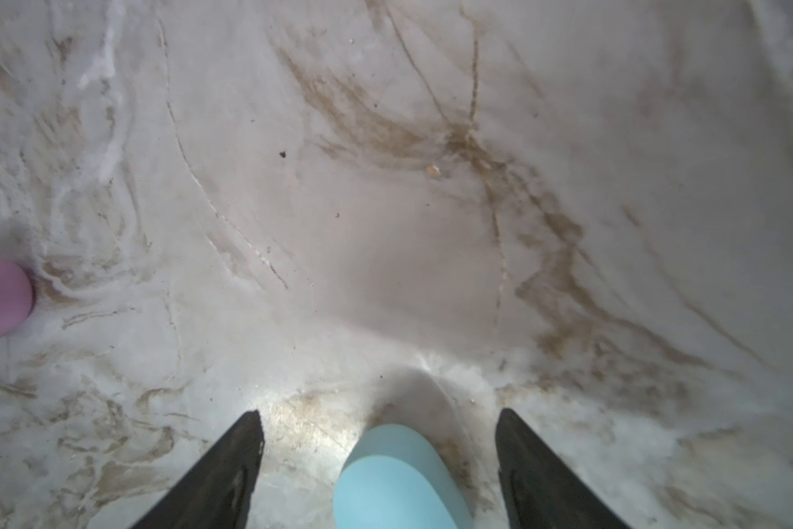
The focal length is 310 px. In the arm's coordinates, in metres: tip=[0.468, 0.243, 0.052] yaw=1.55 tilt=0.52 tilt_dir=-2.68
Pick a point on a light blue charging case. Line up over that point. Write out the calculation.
Light blue charging case: pixel (396, 490)
Spot straight below the gripper: (400, 387)
Offset right in the picture ≈ 0.002 m
Offset up in the picture ≈ -0.023 m
Picture right, in the arm's axes = (cos(yaw), sin(yaw)) = (cos(1.55), sin(1.55)) = (0.021, 1.000)
Picture up, in the arm's axes = (-sin(yaw), cos(yaw)) = (-1.000, 0.021)
Move = offset right × picture right + offset up × picture up = 0.002 × (0.021, 1.000) + (-0.023) × (-1.000, 0.021) = (0.023, 0.002) m
Goal = tip + move = (0.468, 0.243) + (0.023, 0.002) = (0.491, 0.245) m
Length of the move = √(0.023² + 0.002²) = 0.023 m
Lined up to begin with (within 0.02 m)? 0.023 ≥ 0.02, so no
